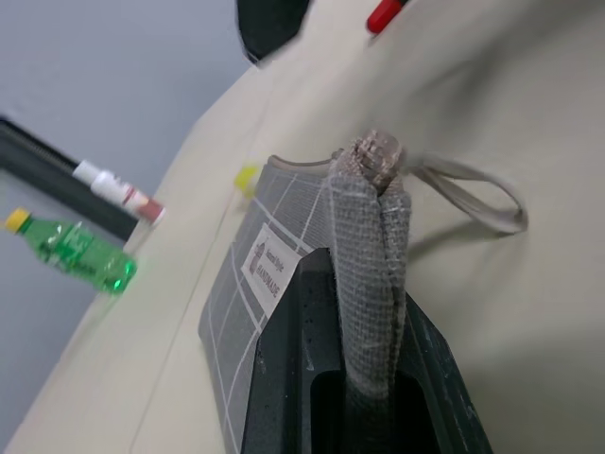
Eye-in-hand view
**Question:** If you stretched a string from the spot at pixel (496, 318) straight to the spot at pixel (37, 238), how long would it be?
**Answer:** ~52 centimeters

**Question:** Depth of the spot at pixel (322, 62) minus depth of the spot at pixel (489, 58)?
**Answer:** ~23 centimeters

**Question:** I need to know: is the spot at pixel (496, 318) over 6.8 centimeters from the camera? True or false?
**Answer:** True

